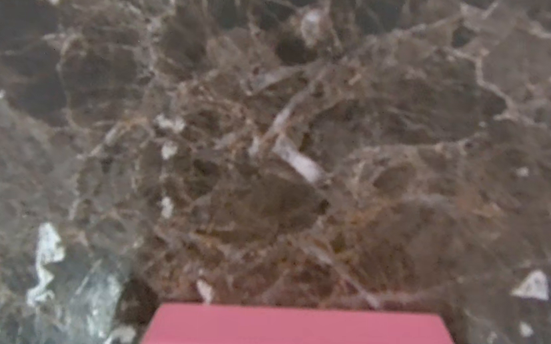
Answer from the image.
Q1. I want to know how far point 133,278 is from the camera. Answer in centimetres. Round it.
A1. 10 cm

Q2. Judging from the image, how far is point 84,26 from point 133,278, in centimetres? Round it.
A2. 5 cm

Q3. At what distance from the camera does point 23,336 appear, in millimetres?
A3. 108 mm

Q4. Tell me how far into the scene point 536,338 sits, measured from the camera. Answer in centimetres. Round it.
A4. 10 cm

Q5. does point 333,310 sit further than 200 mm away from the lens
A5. no

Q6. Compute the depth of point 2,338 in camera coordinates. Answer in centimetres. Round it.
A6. 11 cm

